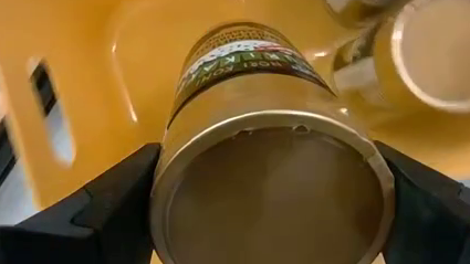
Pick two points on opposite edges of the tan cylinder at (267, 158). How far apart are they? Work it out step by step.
Physical size ≈ 5.0 cm
Edge pixels: (162, 156), (384, 161)
Apparent size = √((384 − 162)² + (161 − 156)²) = 222 px
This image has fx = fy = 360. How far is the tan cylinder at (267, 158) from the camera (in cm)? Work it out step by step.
Depth = focal length × physical size / apparent size = 360 × 5.0 / 222 = 8.1 cm
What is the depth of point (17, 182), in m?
0.281
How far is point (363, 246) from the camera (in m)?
0.088
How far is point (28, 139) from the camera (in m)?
0.166
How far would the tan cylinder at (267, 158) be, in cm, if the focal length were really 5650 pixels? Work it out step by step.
Depth = focal length × physical size / apparent size = 5650 × 5.0 / 222 = 127.3 cm
